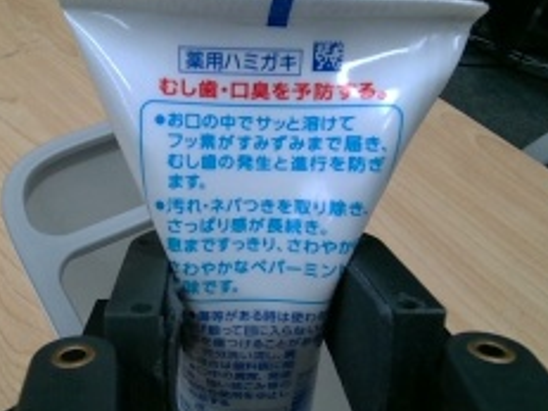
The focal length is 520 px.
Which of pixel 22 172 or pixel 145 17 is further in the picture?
pixel 22 172

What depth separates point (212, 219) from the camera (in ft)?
0.263

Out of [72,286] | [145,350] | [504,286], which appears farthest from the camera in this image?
[504,286]

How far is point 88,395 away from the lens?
0.057 meters

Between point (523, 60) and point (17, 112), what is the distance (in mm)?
1784

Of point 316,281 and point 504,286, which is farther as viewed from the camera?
point 504,286

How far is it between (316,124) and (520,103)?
1.760 m

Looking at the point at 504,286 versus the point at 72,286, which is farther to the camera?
the point at 504,286

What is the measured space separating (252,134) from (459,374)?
0.141ft

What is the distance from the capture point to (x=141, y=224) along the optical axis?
0.442ft

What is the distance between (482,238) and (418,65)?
0.835 feet

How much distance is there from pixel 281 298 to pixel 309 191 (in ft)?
0.060

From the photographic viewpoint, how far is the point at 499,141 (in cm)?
37.2

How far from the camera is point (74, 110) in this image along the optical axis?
0.321 m

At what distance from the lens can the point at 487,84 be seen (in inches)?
66.85

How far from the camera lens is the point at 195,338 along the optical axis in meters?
0.086

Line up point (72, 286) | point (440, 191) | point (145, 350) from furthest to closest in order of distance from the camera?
point (440, 191) → point (72, 286) → point (145, 350)

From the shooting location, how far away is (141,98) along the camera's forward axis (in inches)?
2.97

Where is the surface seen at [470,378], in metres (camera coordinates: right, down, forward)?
(0.024, 0.021, 0.066)

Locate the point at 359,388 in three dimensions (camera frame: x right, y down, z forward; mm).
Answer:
(13, 29, 82)

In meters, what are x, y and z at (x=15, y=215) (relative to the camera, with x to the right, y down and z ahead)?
(-0.066, 0.002, 0.125)

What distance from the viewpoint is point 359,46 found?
78 millimetres
